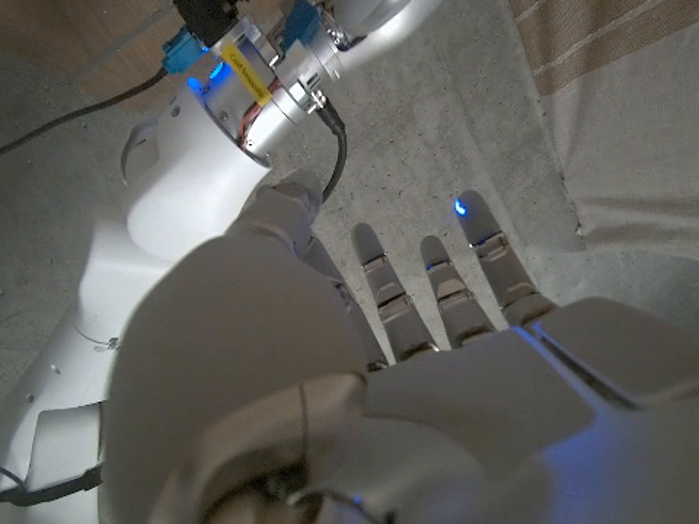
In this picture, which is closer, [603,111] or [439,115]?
[603,111]

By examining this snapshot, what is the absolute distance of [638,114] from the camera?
0.557m

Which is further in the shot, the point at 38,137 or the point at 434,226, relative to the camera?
the point at 434,226

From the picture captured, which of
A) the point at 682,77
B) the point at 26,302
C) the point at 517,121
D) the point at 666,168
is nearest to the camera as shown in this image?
the point at 682,77

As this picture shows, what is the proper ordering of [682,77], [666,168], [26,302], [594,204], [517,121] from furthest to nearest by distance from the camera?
[517,121], [594,204], [26,302], [666,168], [682,77]

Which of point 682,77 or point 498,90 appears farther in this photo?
point 498,90

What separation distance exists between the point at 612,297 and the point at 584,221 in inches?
16.27

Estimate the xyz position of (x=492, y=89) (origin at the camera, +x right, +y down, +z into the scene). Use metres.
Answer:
(0.351, -0.385, 0.787)

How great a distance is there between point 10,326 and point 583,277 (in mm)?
1411

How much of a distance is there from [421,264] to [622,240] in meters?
0.456

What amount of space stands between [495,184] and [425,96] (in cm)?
27.8

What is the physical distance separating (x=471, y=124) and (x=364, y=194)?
0.312 metres

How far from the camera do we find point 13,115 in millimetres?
572

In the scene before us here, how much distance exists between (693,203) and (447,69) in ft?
1.741

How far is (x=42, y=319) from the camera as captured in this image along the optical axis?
64.3cm

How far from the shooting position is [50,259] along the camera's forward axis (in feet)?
2.057

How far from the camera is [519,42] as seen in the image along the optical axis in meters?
0.695

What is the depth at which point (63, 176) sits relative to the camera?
60.6 centimetres

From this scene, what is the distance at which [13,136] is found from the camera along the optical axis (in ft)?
1.895

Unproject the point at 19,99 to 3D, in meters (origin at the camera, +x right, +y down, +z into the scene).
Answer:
(-0.549, -0.248, 0.570)

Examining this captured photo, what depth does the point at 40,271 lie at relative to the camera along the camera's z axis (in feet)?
2.057

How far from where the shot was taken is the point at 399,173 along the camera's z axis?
2.523 feet

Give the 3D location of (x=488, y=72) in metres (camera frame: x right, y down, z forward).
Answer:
(0.334, -0.417, 0.775)
